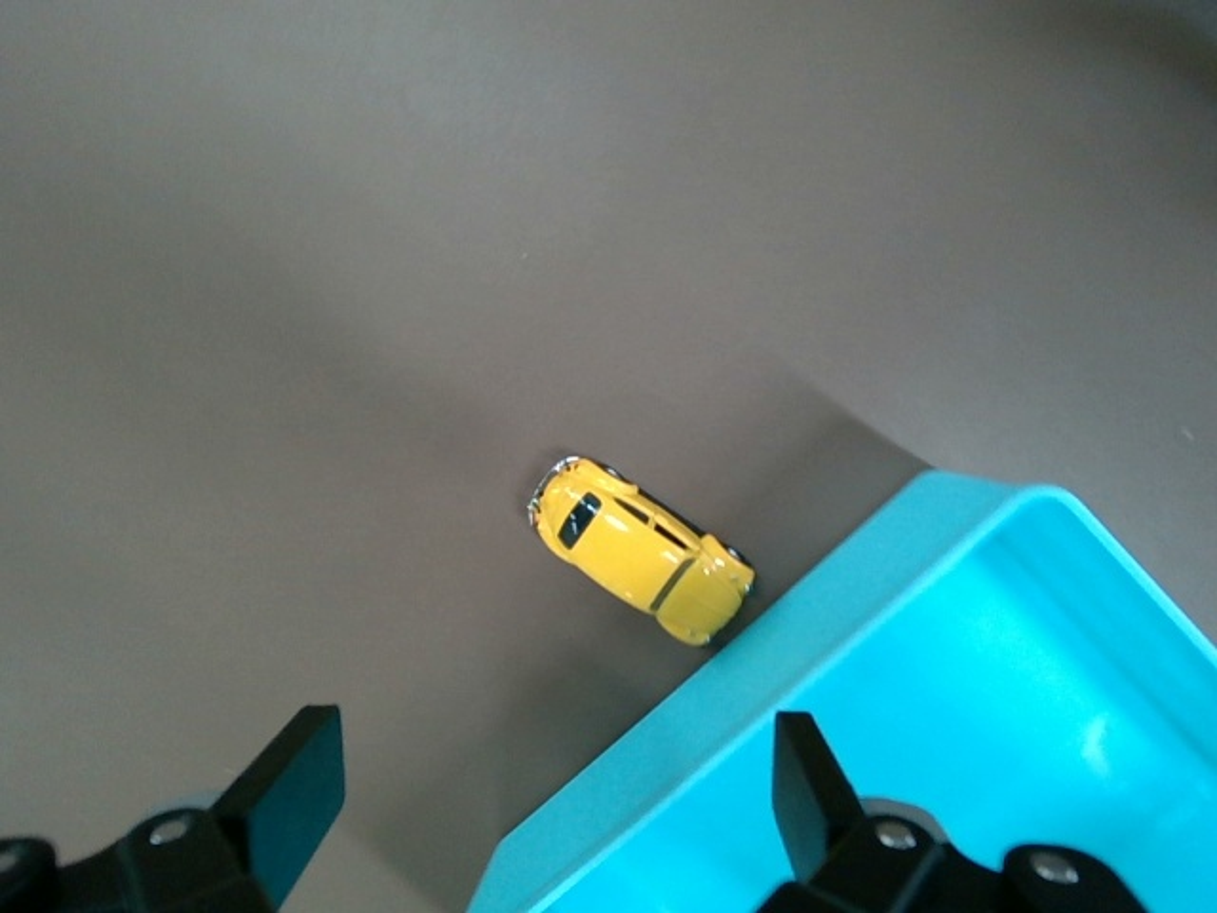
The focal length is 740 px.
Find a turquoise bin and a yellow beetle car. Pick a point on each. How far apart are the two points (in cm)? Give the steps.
Turquoise bin: at (995, 670), depth ≈ 35.8 cm
Yellow beetle car: at (598, 522), depth ≈ 32.7 cm
Offset across the image ≈ 20.8 cm
Depth offset = 35.8 - 32.7 = 3.1 cm
Straight-line distance = sqrt(offset across the image^2 + depth offset^2) = sqrt(20.8^2 + 3.1^2) = 21.0 cm
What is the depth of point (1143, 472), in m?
0.341
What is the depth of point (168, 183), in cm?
34.1
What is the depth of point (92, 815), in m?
0.396
